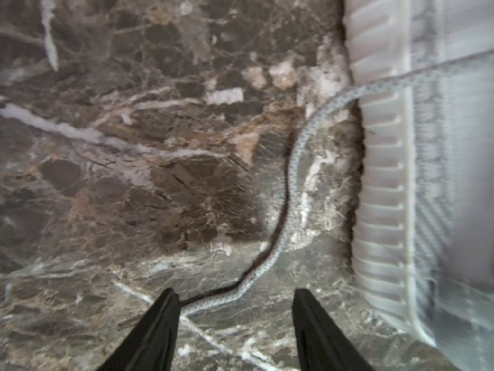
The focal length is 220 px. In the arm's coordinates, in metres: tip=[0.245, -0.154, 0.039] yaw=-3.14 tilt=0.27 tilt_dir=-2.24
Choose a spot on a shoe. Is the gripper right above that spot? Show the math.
Shoe: at (452, 232)
Where the gripper would land: (228, 262)
Offset right in the image ≈ 0.084 m
Offset up in the image ≈ 0.032 m
Image right, in the arm's axes = (cos(yaw), sin(yaw)) = (cos(-3.14), sin(-3.14)) = (-1.000, -0.002)
Image up, in the arm's axes = (-sin(yaw), cos(yaw)) = (0.002, -1.000)
Move = offset right × image right + offset up × image up = 0.084 × (-1.000, -0.002) + 0.032 × (0.002, -1.000) = (-0.084, -0.032) m
New position = tip + move = (0.245, -0.154) + (-0.084, -0.032) = (0.161, -0.186) m
Length of the move = √((-0.084)² + (-0.032)²) = 0.090 m
Lined up (within 0.02 m)? 0.090 ≥ 0.02, so no
